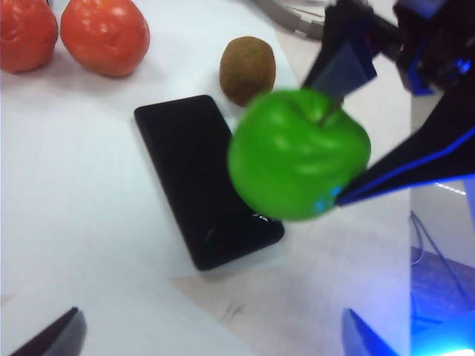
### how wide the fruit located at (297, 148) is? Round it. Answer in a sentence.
In reality, the fruit located at (297, 148) is 3 inches wide.

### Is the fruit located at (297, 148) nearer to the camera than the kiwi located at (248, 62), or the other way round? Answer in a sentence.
When the kiwi located at (248, 62) and the fruit located at (297, 148) are compared by distance to the camera, the closer is the fruit.

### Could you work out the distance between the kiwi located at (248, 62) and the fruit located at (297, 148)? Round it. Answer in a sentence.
Measured point to point, the kiwi located at (248, 62) and the fruit located at (297, 148) are 7 inches apart.

